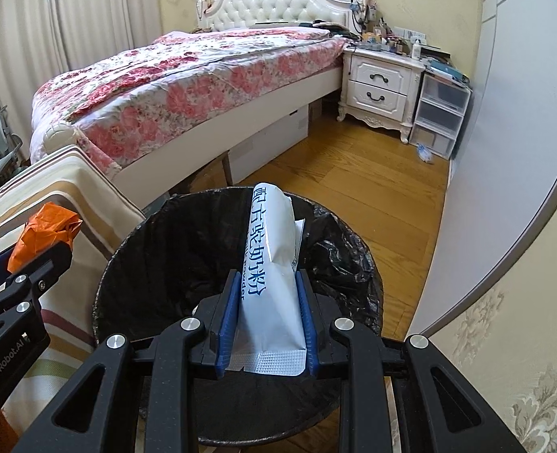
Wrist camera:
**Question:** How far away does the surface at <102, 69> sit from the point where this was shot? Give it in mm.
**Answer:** That's 1137 mm.

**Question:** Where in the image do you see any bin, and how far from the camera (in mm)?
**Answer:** <139, 238>, 252 mm

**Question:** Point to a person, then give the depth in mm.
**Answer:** The camera can't see the person from here.

